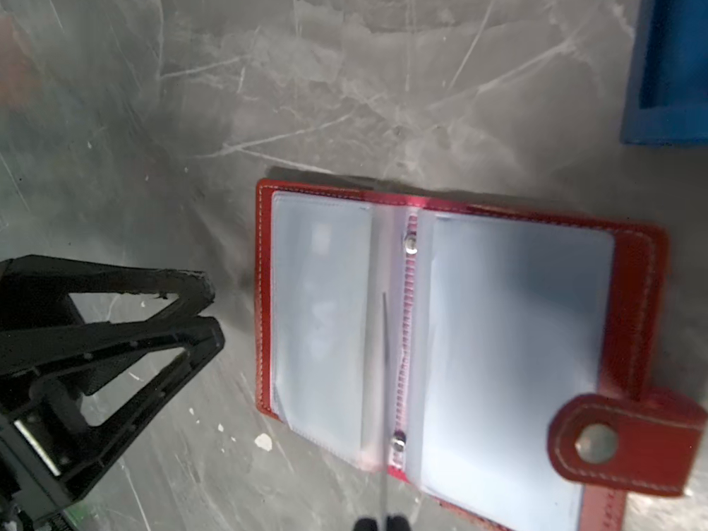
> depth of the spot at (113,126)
11 inches
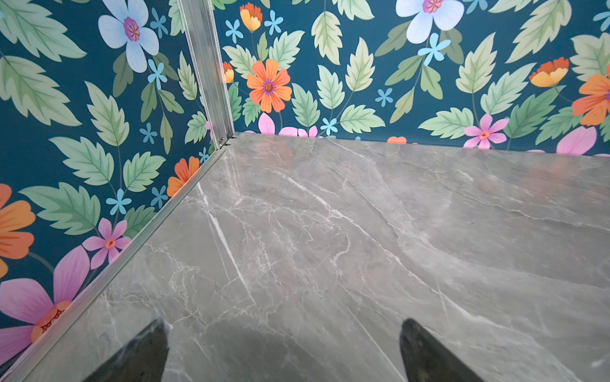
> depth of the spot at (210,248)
10 inches
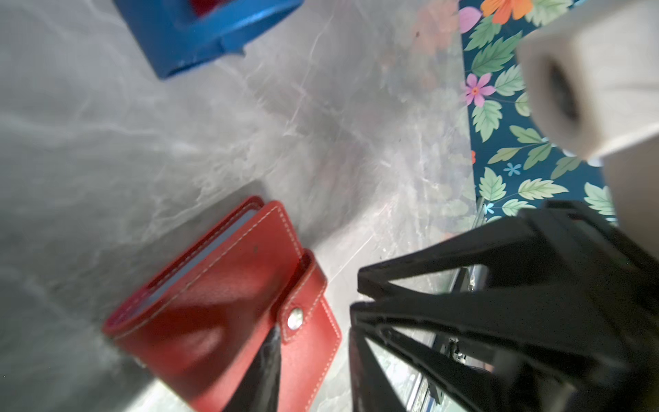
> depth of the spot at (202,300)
3 inches
